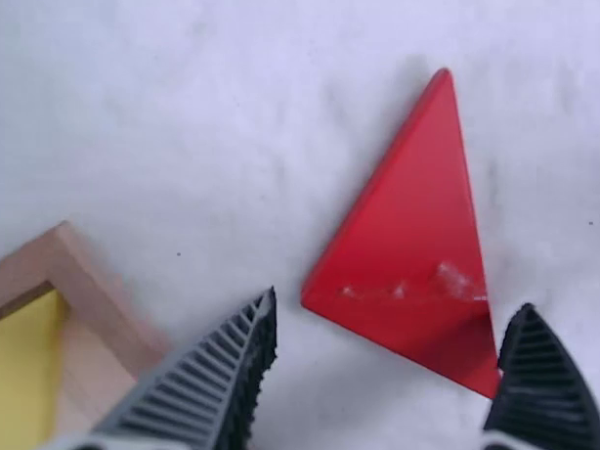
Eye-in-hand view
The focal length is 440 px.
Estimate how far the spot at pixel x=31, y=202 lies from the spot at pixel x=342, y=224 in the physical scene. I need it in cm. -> Approximately 8.1 centimeters.
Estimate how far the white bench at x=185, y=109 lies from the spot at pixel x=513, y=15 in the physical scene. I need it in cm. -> Approximately 8.3 centimeters.
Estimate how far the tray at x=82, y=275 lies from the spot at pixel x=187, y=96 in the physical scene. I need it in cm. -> Approximately 5.2 centimeters.
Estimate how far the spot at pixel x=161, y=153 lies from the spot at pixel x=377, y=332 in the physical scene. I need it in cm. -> Approximately 7.4 centimeters.
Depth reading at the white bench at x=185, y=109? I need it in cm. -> Looks like 11.0 centimeters.
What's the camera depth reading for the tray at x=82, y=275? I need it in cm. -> 11.3 centimeters.
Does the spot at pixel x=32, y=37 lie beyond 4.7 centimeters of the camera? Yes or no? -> Yes.
